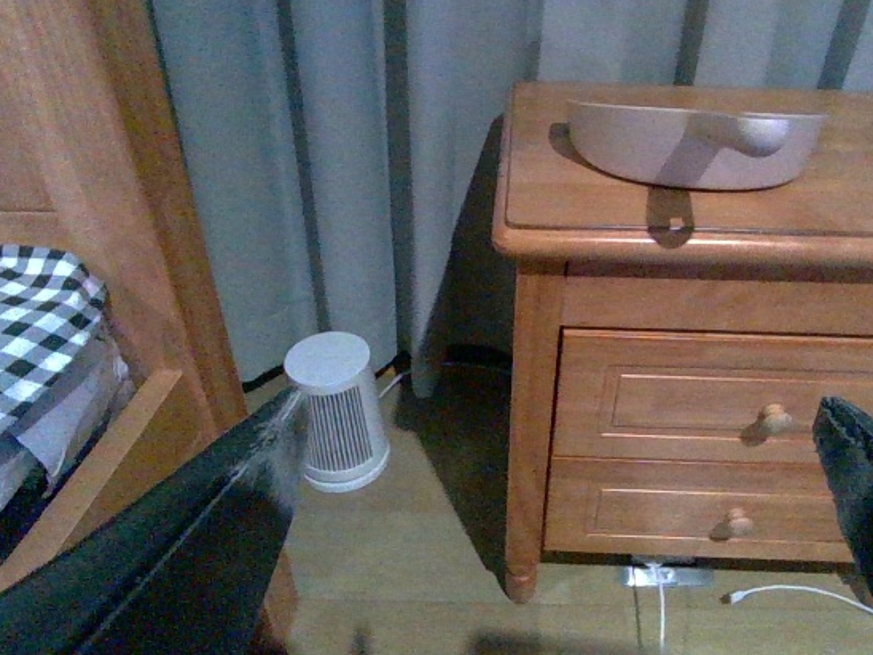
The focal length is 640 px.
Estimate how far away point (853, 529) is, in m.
0.092
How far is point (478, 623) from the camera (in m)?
0.691
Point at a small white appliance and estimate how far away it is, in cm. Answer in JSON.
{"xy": [335, 410], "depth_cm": 79.2}
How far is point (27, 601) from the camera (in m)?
0.061
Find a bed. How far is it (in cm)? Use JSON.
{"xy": [43, 321], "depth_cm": 34.2}
